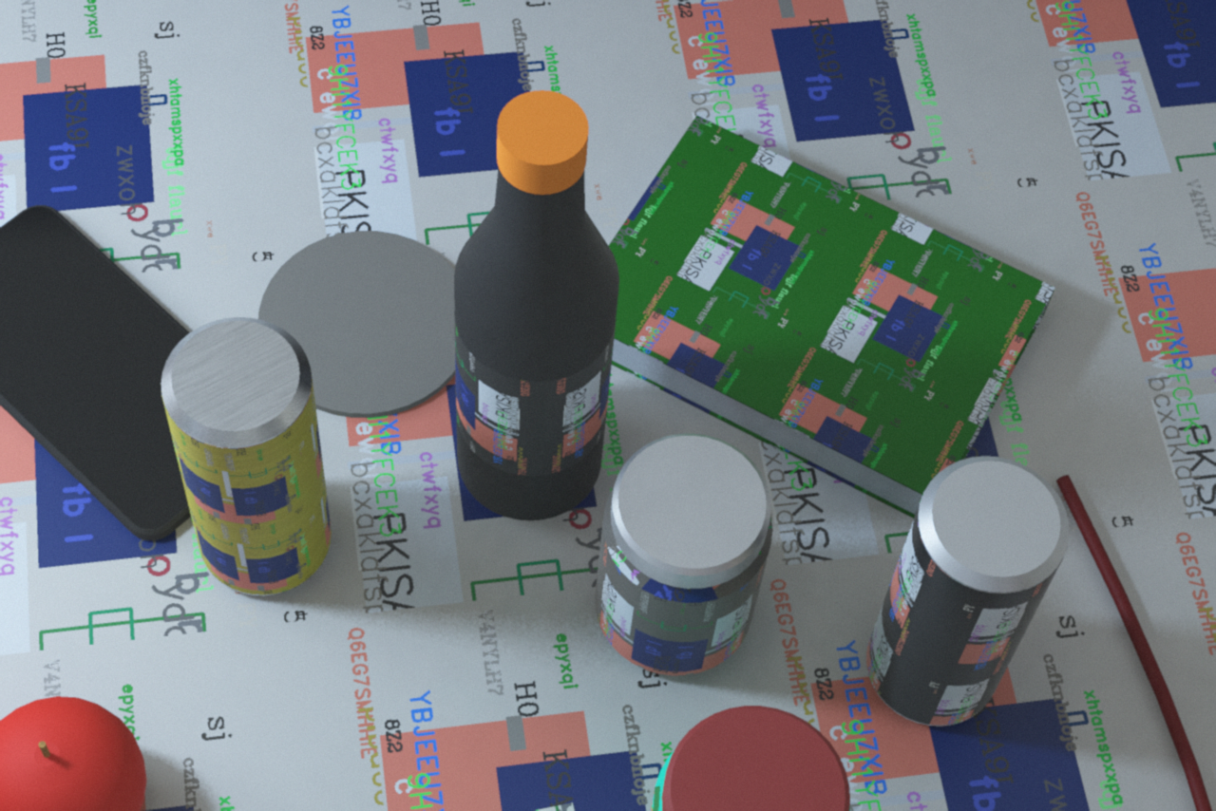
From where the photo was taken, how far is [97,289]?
983mm

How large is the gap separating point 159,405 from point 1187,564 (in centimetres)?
42.7

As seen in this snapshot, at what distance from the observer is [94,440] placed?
0.948m

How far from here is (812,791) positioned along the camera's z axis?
775 mm

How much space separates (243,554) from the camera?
889 mm

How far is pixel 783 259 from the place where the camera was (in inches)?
38.97

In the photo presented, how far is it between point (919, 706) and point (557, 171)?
27.3 centimetres

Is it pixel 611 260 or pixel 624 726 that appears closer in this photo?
pixel 611 260

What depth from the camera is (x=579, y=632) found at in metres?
0.926

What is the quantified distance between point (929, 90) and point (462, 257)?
1.039ft

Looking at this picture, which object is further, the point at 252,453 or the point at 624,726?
the point at 624,726

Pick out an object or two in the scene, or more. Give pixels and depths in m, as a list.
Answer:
- can (249, 453): 0.818 m
- phone (89, 368): 0.964 m

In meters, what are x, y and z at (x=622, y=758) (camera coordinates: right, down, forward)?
(0.006, 0.137, 0.901)

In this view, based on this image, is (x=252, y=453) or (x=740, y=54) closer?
(x=252, y=453)

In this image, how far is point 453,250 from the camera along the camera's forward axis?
101.1cm

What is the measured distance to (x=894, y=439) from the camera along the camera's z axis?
0.950 m

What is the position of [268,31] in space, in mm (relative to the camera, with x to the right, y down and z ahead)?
(-155, -171, 1063)

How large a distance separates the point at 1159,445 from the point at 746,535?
230mm
